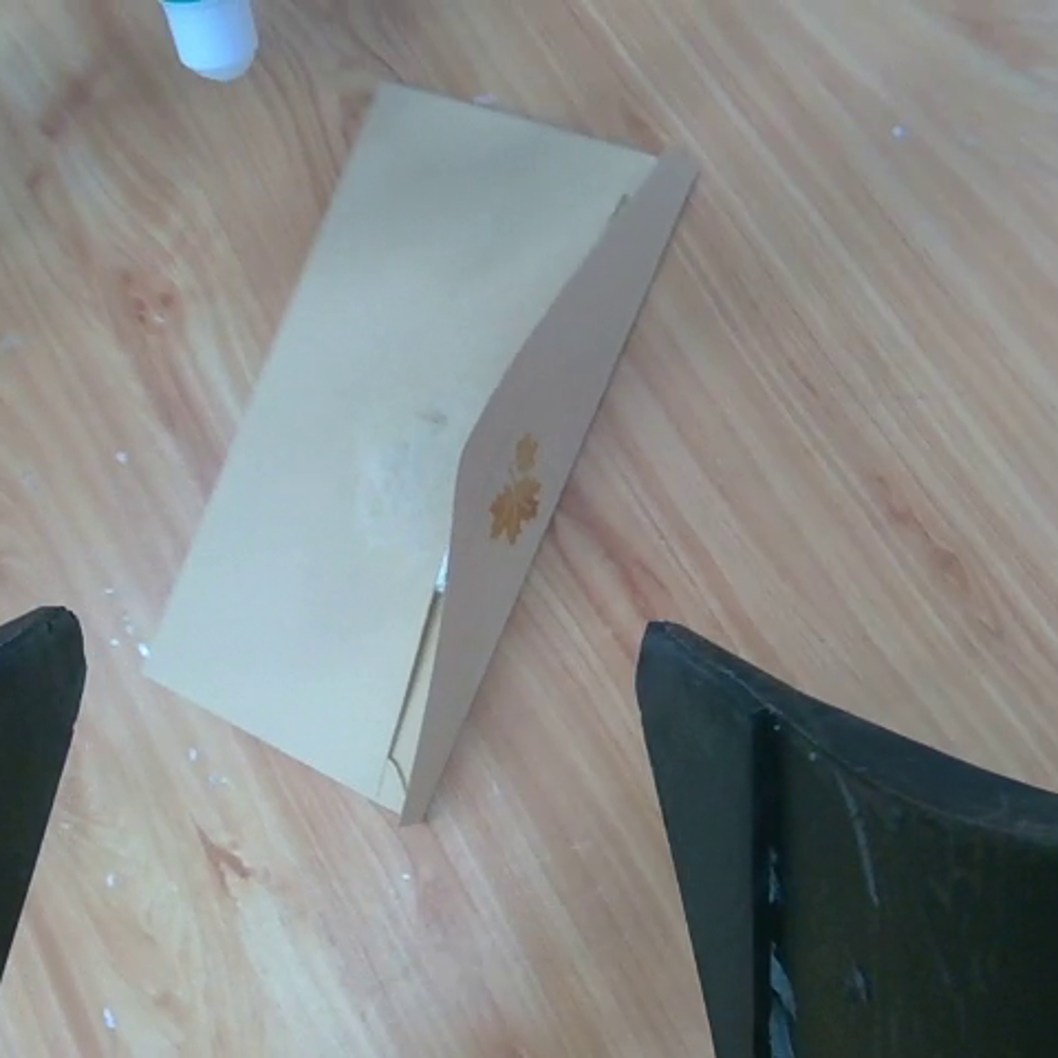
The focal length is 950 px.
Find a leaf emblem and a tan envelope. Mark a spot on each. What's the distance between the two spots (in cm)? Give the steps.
Leaf emblem: at (514, 505), depth ≈ 28.2 cm
Tan envelope: at (351, 510), depth ≈ 31.4 cm
Offset in the image plane ≈ 5.0 cm
Depth offset = 31.4 − 28.2 = 3.2 cm
Straight-line distance = √(offset in the image plane² + depth offset²) = √(5.0² + 3.2²) = 5.9 cm
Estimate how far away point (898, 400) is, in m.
0.27
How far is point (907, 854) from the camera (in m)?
0.07
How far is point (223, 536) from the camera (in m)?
0.33
